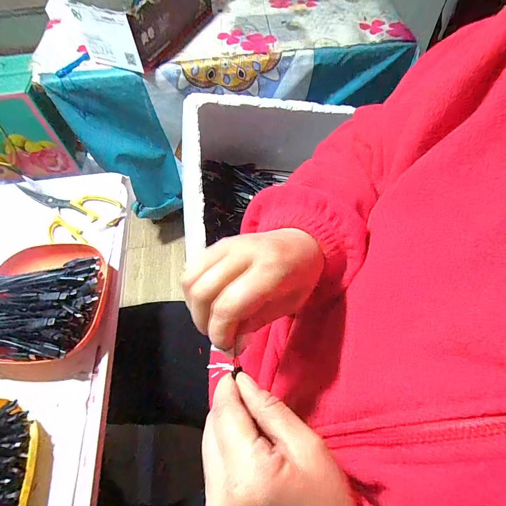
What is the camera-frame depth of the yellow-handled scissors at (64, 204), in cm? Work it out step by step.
Edge pixels: (15, 185), (127, 214)
Physical size across the line of sight ≈ 15.9 cm
Size in the image = √((127 − 15)² + (214 − 185)²) = 116 px
Focal length ≈ 320 px
Depth = focal length × physical size / size in the image = 320 × 15.9 / 116 = 43.9 cm
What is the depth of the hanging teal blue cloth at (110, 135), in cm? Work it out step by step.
Edge pixels: (78, 71), (180, 209)
Physical size across the line of sight ≈ 39.6 cm
Size in the image = √((180 − 78)² + (209 − 71)²) = 172 px
Depth = focal length × physical size / size in the image = 320 × 39.6 / 172 = 73.7 cm
